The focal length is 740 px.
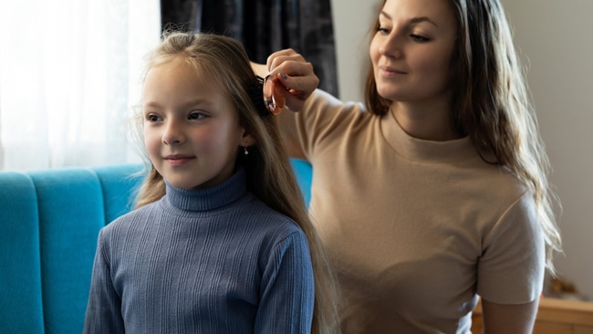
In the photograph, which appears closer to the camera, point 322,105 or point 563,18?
point 322,105

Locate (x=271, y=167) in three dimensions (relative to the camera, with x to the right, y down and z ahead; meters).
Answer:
(-0.04, 0.00, 1.21)

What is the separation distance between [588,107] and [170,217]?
2.32 m

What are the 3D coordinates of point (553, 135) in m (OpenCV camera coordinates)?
(1.08, -0.13, 3.12)

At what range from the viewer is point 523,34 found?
10.4ft

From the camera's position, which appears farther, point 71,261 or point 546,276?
point 546,276

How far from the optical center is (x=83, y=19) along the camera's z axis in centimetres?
184

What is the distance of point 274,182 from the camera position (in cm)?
121

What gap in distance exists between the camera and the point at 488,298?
1.41 meters

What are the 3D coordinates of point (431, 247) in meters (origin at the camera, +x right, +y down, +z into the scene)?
(0.25, 0.15, 1.38)

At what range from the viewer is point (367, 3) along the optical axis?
3.06 meters

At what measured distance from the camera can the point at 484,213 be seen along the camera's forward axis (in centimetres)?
137

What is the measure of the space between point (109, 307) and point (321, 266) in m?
0.35

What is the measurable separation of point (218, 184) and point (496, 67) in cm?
61

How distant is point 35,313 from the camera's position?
1.37m

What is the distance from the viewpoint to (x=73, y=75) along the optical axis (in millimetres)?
1831

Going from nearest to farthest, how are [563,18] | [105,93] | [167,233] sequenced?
[167,233] < [105,93] < [563,18]

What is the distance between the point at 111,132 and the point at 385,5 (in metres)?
0.86

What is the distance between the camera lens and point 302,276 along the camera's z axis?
109 cm

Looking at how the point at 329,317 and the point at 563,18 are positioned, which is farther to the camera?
the point at 563,18

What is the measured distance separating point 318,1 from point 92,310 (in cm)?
179

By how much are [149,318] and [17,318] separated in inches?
14.5

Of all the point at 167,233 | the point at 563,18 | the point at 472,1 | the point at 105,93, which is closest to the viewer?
the point at 167,233
